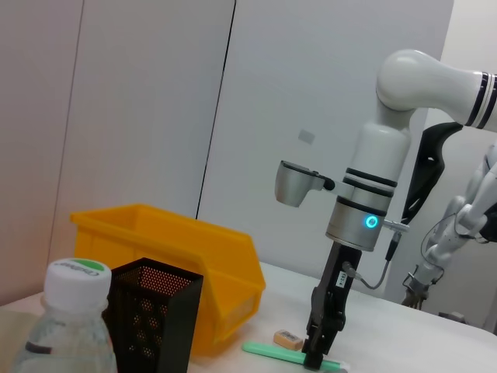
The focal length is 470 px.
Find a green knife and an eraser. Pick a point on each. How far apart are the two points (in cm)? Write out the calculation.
Green knife: at (269, 352), depth: about 56.6 cm
Eraser: at (288, 339), depth: about 59.3 cm
Gap in the image plane: about 2.7 cm
Depth gap = 59.3 - 56.6 = 2.7 cm
Straight-line distance = sqrt(gap in the image plane^2 + depth gap^2) = sqrt(2.7^2 + 2.7^2) = 3.8 cm
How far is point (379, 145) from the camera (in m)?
0.536
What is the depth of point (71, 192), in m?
0.632
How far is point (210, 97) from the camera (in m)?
0.942
